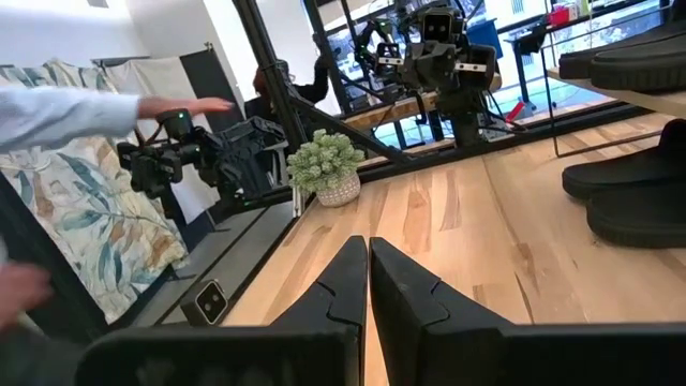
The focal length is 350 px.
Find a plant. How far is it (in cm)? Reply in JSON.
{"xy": [325, 161], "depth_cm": 65.4}
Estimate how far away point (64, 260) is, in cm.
197.0
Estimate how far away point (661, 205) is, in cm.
33.4
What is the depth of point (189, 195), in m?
3.219
